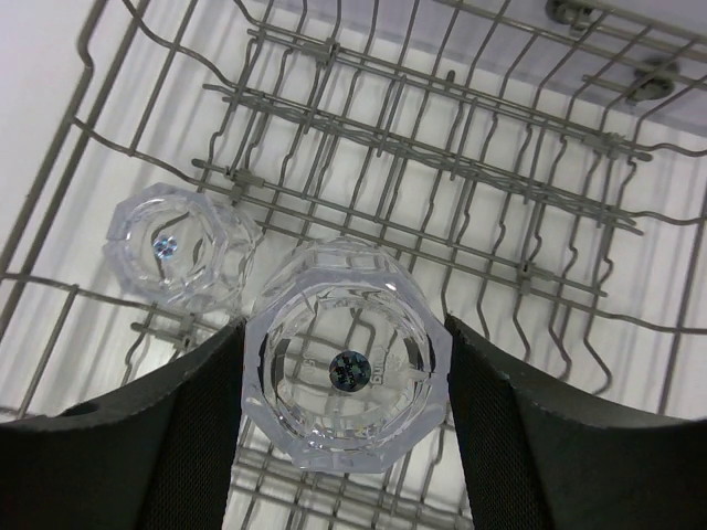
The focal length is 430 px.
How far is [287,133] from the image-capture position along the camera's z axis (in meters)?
0.340

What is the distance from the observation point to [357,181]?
1.098 feet

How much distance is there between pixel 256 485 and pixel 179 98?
299 millimetres

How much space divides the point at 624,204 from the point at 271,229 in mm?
283

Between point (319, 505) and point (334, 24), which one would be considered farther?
point (334, 24)

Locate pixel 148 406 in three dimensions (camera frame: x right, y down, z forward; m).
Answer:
(-0.036, 0.025, 0.076)

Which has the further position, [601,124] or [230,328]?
[601,124]

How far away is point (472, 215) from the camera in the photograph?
339 millimetres

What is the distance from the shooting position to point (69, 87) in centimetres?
33.9

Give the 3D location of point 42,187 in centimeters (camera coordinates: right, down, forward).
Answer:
(-18.1, -4.6, 25.1)

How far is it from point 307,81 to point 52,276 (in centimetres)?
24.7

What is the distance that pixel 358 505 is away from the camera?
0.307 meters

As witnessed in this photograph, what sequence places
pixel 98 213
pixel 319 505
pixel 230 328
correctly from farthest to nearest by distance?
pixel 98 213 > pixel 319 505 > pixel 230 328

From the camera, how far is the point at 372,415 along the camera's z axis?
136 mm

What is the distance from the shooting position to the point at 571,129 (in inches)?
13.84

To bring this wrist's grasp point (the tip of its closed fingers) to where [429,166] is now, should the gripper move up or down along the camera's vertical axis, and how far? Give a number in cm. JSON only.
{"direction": "up", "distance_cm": 10.0}

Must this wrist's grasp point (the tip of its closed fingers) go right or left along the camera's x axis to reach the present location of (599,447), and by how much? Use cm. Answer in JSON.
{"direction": "right", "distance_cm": 3.2}

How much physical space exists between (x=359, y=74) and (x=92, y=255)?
25.2 cm

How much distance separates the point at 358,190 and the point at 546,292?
0.165m

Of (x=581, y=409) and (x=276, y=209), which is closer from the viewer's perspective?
(x=581, y=409)

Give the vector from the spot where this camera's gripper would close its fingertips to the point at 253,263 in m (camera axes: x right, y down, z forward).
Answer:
(-0.070, -0.023, 0.171)

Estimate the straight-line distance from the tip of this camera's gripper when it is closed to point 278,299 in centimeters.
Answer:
3.0

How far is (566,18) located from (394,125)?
135 millimetres

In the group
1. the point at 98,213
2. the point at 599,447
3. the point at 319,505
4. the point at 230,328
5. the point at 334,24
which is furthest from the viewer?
the point at 334,24

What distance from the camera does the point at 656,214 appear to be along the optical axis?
343 millimetres

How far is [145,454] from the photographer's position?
0.230 ft

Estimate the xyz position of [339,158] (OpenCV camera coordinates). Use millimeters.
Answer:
(-9, -85, 340)
